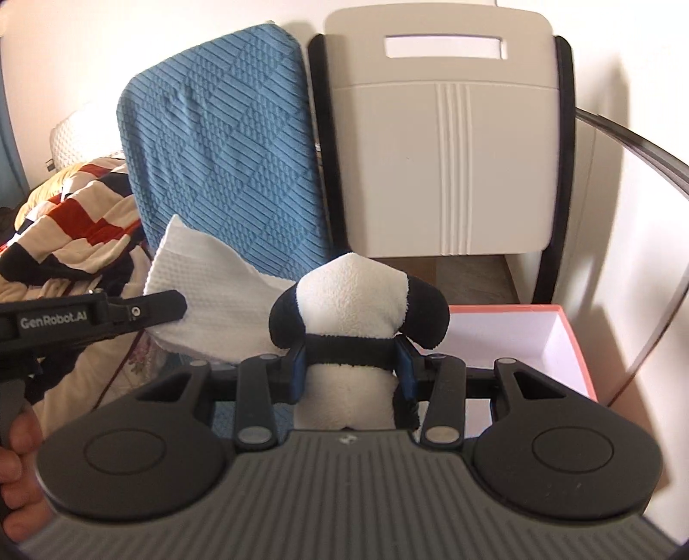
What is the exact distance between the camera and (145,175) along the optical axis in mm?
456

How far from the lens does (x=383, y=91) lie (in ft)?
1.132

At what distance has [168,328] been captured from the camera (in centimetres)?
16.1

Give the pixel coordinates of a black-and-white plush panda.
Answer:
(358, 297)

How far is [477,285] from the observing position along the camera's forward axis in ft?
3.826

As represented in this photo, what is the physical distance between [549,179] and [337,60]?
316 millimetres

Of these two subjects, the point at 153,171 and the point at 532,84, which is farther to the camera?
the point at 153,171

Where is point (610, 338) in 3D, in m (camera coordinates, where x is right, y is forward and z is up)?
(0.421, 0.376, -0.121)

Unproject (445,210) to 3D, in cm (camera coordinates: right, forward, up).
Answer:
(12.7, 40.8, 7.0)

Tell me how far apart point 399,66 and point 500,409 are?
37.6cm

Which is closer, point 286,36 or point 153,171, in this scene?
point 286,36

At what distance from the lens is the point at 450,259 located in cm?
129.7

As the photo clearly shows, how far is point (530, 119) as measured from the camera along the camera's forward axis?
12.93 inches

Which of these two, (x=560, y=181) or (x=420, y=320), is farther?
(x=560, y=181)

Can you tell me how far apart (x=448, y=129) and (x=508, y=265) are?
1.027 m

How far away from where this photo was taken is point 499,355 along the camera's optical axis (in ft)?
1.536

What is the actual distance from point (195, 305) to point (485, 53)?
0.405m

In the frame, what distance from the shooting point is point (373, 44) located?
0.317 m

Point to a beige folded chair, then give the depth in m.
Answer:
(444, 142), 0.365 m
